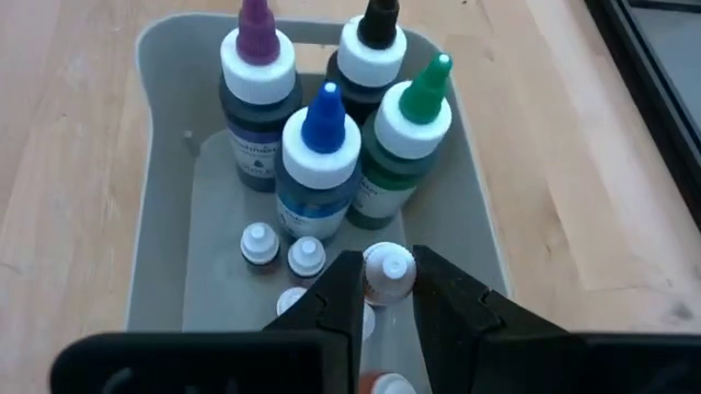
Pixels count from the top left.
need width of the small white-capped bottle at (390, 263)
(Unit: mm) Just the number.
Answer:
12
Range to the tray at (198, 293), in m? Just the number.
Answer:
0.183
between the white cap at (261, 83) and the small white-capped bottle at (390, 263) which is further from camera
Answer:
white cap
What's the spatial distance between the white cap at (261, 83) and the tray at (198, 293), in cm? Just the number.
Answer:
11.7
